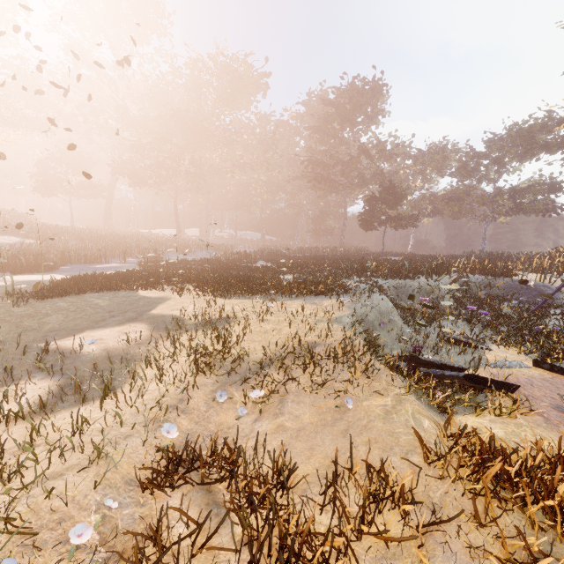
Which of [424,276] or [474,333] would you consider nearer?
[474,333]

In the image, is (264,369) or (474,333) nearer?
(264,369)

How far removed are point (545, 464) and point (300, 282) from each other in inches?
356

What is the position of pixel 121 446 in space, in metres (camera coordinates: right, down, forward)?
(-2.18, 2.22, 3.82)

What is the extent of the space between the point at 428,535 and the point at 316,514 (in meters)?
1.11

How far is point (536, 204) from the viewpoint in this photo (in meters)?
37.1

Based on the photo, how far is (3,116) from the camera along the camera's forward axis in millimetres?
32312

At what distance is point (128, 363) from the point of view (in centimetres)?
607

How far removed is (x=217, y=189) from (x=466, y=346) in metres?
74.5

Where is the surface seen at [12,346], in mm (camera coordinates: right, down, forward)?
(-6362, 1531, 6664)

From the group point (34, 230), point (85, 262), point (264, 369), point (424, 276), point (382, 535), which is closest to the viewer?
point (382, 535)

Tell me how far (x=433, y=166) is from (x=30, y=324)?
57.6 m

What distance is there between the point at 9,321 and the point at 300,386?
8499 millimetres

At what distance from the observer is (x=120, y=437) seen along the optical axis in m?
3.92

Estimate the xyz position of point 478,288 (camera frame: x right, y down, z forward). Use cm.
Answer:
(1098, 37, 1580)

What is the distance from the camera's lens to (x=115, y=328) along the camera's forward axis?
814cm

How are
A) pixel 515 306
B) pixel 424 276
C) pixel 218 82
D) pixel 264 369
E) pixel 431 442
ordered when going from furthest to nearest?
pixel 218 82 > pixel 424 276 > pixel 515 306 > pixel 264 369 > pixel 431 442

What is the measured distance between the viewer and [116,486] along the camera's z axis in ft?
11.0

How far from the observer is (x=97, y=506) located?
10.2 feet

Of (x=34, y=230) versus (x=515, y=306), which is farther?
(x=34, y=230)

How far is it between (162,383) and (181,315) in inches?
160

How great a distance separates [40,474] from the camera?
304 centimetres

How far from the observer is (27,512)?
288 cm
